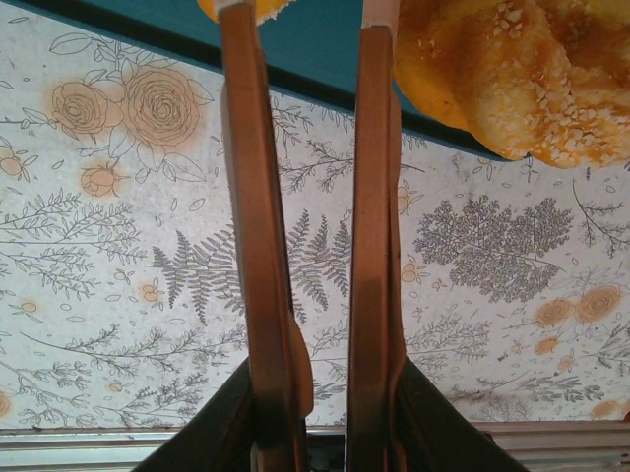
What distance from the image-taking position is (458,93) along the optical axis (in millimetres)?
148

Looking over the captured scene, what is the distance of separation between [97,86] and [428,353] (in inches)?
11.78

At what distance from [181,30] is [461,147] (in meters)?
0.16

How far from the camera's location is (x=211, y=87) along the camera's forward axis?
202 millimetres

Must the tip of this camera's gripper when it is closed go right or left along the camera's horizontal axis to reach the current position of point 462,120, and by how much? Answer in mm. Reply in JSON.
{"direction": "right", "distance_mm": 70}

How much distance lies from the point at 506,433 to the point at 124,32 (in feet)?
1.53

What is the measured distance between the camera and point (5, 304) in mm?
246

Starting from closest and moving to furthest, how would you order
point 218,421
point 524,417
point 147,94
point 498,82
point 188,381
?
point 218,421, point 498,82, point 147,94, point 188,381, point 524,417

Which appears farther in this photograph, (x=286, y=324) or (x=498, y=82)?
(x=498, y=82)

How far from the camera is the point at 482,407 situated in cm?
36.9

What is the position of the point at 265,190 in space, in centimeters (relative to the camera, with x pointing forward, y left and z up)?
(7.1, 0.9, 0.9)

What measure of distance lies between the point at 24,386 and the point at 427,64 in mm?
343

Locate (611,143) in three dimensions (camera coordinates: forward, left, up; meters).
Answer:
(0.149, -0.116, 0.038)

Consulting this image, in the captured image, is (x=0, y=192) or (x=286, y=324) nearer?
(x=286, y=324)

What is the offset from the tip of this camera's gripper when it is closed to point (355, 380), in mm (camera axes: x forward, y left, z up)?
(-25, -5, 6)

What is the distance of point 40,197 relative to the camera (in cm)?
21.7

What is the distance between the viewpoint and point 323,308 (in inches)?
11.14

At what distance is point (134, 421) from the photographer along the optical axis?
1.027 ft

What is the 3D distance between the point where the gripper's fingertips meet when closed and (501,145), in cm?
11.5

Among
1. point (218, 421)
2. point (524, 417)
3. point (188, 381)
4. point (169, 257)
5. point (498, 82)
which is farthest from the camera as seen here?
point (524, 417)

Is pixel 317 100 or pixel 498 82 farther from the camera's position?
pixel 317 100

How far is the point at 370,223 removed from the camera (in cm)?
7.0

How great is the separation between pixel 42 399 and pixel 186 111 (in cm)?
25.0

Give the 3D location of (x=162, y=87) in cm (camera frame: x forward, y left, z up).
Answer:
(19.9, 8.0, 8.0)

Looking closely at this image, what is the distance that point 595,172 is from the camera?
259 millimetres

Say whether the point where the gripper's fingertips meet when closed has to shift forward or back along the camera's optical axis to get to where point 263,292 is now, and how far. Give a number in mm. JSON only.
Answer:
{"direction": "back", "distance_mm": 26}

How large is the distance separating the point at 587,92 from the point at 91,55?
221 millimetres
